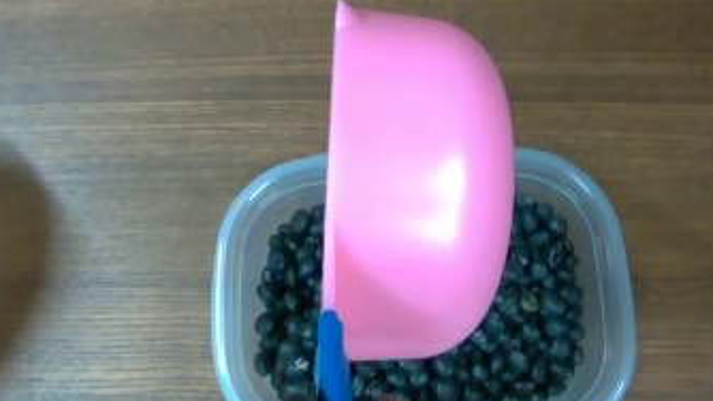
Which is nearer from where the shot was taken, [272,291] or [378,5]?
[272,291]

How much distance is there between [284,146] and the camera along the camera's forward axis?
0.366m

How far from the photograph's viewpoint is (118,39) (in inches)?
15.17

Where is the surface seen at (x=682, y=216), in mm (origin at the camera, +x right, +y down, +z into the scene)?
(161, 8, 345)

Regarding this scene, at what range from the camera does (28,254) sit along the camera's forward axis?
35.9 cm

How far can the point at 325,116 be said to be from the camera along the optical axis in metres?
0.361

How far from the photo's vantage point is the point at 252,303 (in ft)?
0.964

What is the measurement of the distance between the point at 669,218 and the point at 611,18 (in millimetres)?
112

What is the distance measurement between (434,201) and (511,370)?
0.192m

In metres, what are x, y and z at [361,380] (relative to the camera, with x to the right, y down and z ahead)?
(0.002, 0.071, 0.276)

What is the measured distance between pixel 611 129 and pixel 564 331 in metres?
0.123

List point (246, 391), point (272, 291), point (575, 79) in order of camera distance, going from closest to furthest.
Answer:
point (246, 391), point (272, 291), point (575, 79)

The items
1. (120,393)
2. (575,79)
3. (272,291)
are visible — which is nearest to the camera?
(272,291)

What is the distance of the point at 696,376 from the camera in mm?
328

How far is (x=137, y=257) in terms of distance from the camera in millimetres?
356

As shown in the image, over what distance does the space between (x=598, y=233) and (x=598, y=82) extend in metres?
0.121

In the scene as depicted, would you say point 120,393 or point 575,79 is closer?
point 120,393

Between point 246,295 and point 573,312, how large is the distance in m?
0.136

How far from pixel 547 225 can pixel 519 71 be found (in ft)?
0.349

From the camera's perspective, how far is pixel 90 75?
38.1cm

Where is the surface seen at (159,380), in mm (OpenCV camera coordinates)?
(-97, 88, 342)

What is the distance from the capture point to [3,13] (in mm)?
393
